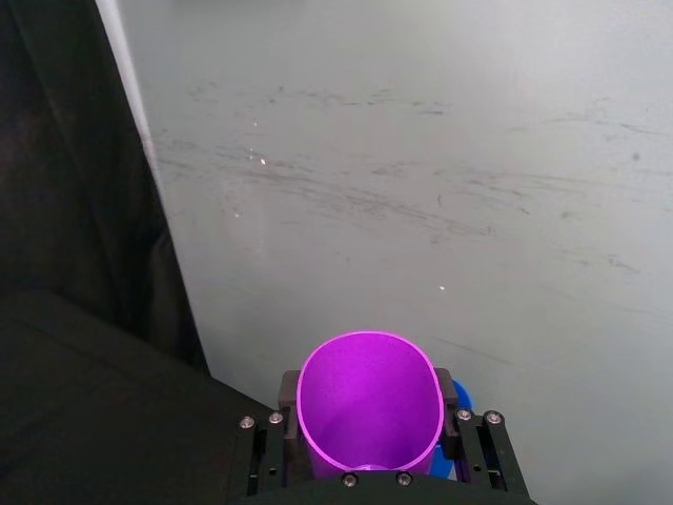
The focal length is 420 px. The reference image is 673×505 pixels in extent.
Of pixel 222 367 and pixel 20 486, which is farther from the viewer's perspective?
pixel 222 367

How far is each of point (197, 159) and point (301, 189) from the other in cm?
24.7

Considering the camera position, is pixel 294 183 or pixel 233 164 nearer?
pixel 294 183

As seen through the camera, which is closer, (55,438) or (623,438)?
(55,438)

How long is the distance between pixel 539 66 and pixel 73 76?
2.268 ft

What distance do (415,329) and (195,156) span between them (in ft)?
1.664

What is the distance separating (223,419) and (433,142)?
39.7 cm

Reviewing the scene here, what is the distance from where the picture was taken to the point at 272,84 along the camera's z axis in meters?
0.602

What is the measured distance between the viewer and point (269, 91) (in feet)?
2.002

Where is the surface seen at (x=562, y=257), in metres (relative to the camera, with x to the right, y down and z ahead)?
(0.258, 0.004, 0.468)

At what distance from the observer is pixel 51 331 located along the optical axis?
584 millimetres

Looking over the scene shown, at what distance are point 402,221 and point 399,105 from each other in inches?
5.99

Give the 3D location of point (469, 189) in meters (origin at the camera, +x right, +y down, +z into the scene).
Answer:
(0.161, -0.077, 0.498)

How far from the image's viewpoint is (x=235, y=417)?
443 mm

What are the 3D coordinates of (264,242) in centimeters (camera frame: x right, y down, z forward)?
(-13.0, -2.0, 75.9)

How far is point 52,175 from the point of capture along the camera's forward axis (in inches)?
26.60

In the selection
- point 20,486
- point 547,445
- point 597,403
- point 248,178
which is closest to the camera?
point 20,486

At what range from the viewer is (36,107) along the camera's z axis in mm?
634

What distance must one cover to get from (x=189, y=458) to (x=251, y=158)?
1.504 feet

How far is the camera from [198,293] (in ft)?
3.188

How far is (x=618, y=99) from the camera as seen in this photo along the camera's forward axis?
381 millimetres

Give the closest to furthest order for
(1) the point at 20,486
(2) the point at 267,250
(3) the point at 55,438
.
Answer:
(1) the point at 20,486, (3) the point at 55,438, (2) the point at 267,250

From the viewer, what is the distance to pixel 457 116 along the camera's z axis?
471mm
